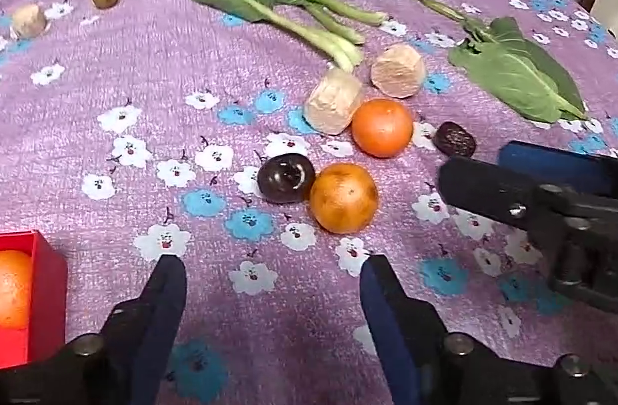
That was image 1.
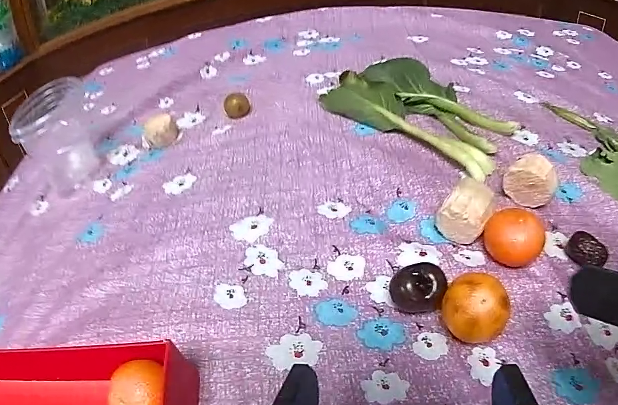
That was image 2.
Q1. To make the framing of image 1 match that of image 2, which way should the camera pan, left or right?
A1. left

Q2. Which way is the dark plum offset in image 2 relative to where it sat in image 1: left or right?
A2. right

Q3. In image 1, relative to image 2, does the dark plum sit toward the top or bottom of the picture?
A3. top

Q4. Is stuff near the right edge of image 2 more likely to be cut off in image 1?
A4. no

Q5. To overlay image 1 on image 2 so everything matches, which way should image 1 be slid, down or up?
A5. down

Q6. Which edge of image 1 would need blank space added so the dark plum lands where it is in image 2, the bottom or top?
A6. top

